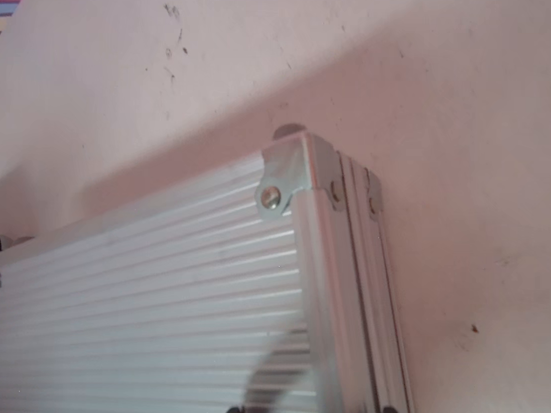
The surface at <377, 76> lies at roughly 14.9 centimetres from the camera.
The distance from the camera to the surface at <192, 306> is 11.5 centimetres.
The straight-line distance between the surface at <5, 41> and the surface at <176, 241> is 37.7 centimetres.
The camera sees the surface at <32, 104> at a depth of 33.0 centimetres.
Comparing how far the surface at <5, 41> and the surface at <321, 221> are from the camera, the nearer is the surface at <321, 221>.
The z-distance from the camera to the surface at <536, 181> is 11.1 centimetres.
